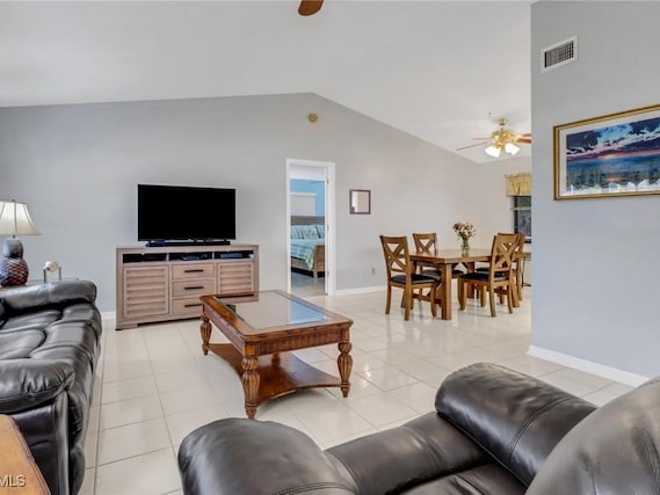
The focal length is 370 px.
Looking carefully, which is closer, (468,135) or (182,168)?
(182,168)

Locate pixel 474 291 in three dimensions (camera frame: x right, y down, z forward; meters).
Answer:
(2.15, 0.66, 5.63)

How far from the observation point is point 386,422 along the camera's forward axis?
2.12 m

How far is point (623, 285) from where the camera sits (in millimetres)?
2719

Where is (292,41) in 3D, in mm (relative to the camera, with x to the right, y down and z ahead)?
(-364, -2002, 3597)

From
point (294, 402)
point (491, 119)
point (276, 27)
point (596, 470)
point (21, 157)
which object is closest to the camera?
point (596, 470)

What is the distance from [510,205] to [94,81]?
6.95 metres

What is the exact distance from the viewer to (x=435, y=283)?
448cm

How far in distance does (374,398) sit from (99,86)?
391 centimetres

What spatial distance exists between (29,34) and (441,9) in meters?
3.30

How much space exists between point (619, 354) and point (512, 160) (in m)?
5.18

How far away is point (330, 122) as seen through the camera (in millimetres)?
5758

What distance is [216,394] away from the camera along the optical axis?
2.44 meters

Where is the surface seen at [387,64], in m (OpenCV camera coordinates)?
(0.68, -2.17, 4.43)

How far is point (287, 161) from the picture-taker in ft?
17.7

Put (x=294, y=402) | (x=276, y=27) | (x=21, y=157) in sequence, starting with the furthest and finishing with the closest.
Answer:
1. (x=21, y=157)
2. (x=276, y=27)
3. (x=294, y=402)

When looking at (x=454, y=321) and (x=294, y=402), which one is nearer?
(x=294, y=402)

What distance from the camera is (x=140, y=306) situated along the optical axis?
4000 mm

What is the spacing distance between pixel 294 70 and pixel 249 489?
448cm

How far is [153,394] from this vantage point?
2.43 m

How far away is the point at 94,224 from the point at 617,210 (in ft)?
16.5

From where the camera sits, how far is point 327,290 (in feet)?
19.7

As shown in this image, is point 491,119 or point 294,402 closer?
point 294,402
